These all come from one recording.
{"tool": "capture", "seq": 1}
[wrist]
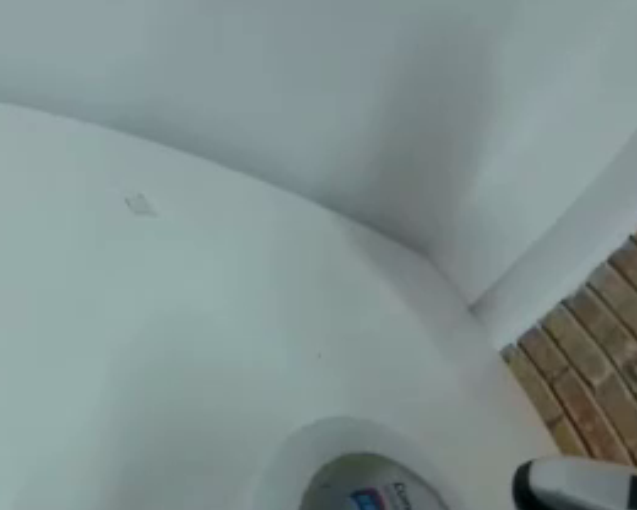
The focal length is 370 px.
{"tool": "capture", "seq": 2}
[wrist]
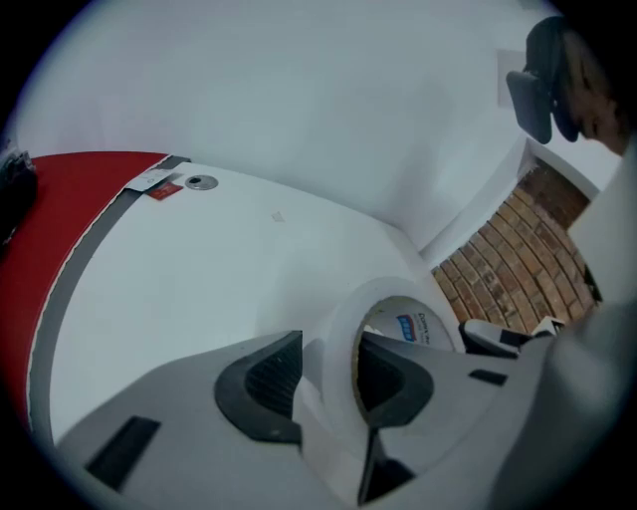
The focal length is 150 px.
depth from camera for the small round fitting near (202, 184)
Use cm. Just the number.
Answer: 26.1
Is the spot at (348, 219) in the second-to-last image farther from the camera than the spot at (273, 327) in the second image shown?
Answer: Yes
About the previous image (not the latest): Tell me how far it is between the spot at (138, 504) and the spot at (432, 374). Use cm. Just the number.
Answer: 32.4
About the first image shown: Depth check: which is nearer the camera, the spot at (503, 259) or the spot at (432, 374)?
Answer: spot at (432, 374)
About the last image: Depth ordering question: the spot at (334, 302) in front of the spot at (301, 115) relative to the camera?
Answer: Yes
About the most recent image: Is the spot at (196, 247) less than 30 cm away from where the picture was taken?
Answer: Yes
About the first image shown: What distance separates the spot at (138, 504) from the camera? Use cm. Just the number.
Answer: 11.6
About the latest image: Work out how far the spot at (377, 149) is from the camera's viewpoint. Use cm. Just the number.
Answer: 37.9
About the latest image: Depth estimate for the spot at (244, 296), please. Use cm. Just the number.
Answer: 17.5
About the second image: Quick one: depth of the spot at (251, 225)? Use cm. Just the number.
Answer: 25.4
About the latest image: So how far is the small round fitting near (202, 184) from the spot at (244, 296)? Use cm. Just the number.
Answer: 27.9
